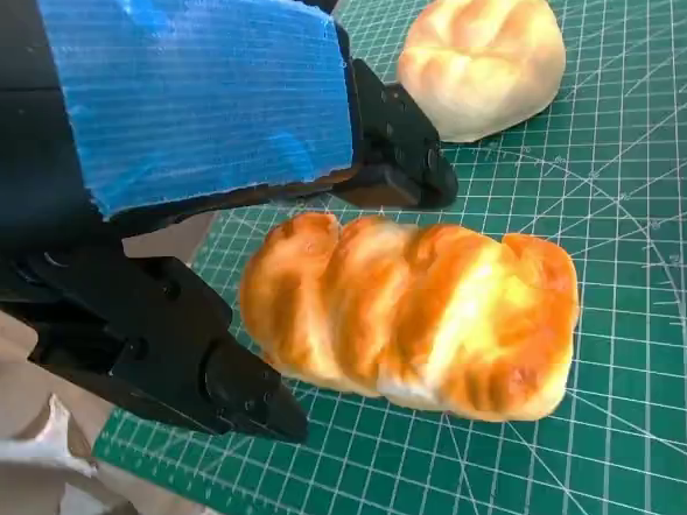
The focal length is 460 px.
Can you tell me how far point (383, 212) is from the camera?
0.692 feet

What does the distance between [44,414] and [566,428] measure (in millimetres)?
623

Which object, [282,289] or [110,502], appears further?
[110,502]

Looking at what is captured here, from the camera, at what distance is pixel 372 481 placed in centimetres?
14.8

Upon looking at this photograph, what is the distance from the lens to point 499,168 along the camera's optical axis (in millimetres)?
201

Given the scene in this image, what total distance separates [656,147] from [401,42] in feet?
0.553

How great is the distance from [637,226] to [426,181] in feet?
0.302

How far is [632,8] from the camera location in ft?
0.749

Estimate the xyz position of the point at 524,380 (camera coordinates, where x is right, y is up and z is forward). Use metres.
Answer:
(0.046, -0.032, 0.116)

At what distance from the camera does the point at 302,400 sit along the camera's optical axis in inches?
6.81

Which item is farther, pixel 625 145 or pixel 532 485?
pixel 625 145

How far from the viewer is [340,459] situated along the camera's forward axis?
0.156 metres

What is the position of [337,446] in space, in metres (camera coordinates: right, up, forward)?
(-0.002, -0.066, 0.158)

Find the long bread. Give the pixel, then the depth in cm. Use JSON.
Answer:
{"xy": [416, 315], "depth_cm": 12.7}

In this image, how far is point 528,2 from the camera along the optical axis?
0.191 meters

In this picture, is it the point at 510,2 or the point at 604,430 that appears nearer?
the point at 604,430

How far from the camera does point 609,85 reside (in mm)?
205
